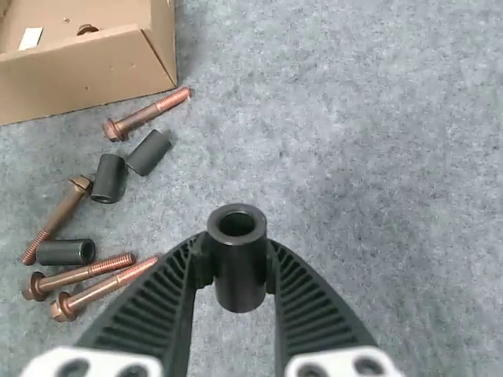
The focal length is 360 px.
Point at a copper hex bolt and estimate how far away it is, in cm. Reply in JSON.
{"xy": [37, 290], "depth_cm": 24.0}
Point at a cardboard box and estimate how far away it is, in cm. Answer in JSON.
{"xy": [124, 60], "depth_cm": 26.0}
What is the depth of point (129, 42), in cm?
24.5
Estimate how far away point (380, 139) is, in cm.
25.4
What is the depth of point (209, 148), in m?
0.274
